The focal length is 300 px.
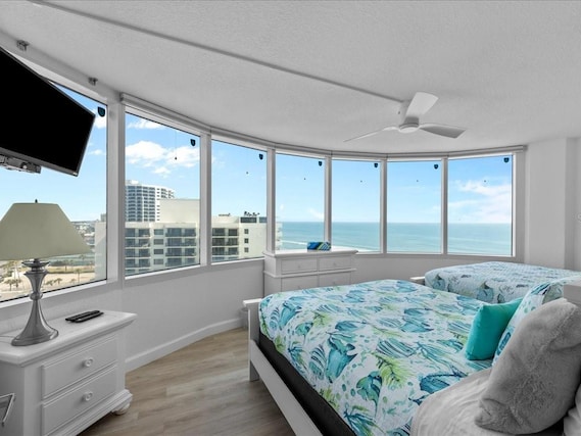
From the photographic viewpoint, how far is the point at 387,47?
72.8 inches

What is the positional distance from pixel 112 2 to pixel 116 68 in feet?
2.57

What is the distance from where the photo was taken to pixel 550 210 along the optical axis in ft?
12.8

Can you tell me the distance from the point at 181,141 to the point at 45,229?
76.3 inches

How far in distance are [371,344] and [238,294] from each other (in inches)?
103

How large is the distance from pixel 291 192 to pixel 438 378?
3.58 metres

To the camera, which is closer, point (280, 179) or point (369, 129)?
point (369, 129)

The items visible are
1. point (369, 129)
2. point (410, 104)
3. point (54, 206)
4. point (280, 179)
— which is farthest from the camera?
point (280, 179)

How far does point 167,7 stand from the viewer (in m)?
1.57

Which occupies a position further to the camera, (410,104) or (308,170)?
(308,170)

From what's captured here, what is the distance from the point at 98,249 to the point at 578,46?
146 inches

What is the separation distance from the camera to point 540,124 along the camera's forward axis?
3229mm

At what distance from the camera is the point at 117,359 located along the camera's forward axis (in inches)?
81.5

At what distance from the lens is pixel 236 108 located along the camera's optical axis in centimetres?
297

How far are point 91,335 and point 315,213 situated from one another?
3414 millimetres

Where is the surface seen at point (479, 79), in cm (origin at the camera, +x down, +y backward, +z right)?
(-104, -221, 141)

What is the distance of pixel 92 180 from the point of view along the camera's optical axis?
2.56 metres

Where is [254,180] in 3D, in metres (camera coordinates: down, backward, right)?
(-0.52, -4.18, -0.48)

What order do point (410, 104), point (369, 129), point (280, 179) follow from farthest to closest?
point (280, 179) → point (369, 129) → point (410, 104)

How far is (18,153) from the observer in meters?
1.71

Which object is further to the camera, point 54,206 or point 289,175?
point 289,175

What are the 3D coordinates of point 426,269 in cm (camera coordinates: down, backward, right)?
(81, -471, 215)

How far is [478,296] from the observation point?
302 cm
